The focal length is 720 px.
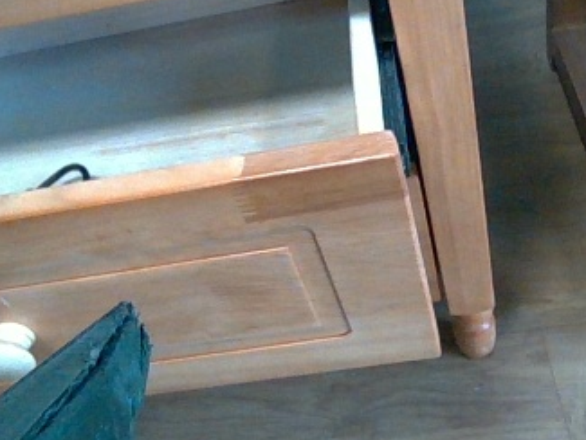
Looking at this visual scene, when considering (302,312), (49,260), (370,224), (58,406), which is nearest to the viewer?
(58,406)

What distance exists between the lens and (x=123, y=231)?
0.284 meters

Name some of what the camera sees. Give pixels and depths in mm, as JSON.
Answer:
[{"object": "drawer", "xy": [107, 278], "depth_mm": 306}]

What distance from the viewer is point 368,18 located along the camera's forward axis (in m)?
0.362

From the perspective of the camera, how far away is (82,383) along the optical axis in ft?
0.276

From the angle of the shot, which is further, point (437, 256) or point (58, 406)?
point (437, 256)

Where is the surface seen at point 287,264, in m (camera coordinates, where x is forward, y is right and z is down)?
(0.296, -0.002, 0.018)

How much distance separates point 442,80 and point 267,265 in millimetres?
155

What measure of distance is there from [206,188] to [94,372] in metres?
0.180

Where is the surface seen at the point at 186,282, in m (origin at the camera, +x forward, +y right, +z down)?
(0.307, -0.043, 0.025)

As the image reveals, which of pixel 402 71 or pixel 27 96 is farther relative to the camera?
pixel 27 96

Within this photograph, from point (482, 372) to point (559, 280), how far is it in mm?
117

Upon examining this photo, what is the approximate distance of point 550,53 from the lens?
0.815 metres

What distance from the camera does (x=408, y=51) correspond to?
0.365 meters

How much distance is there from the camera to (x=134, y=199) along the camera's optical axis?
27.0 centimetres

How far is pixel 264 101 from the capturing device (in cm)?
45.3

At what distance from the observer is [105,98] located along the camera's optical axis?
1.639 ft

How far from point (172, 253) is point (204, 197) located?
0.121ft
